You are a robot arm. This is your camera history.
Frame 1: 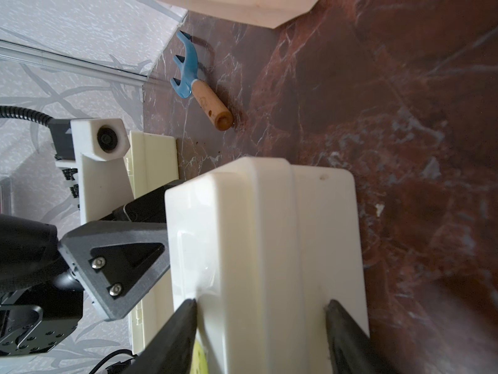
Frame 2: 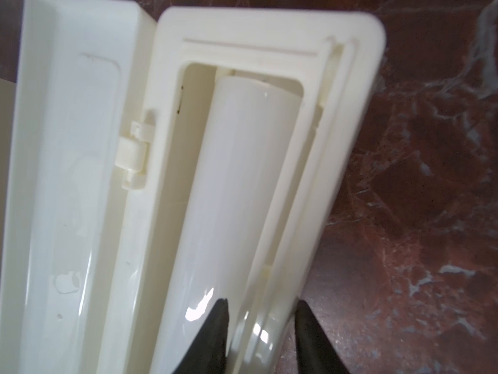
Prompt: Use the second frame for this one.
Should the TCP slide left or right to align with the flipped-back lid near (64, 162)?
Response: Left

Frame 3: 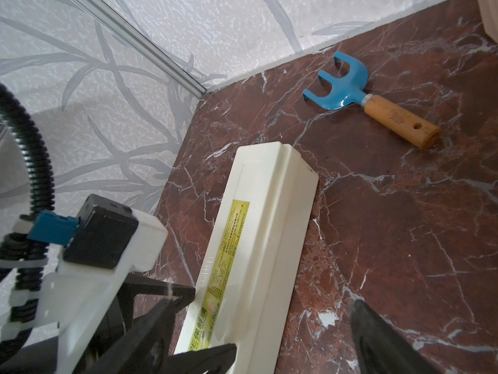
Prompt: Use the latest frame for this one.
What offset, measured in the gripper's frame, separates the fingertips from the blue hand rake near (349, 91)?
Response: 11.5 cm to the right, 7.2 cm up, 23.6 cm forward

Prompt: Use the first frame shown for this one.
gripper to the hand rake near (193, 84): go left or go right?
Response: Left

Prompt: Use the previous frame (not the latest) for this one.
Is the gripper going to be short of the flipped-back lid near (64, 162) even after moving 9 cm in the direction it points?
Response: No

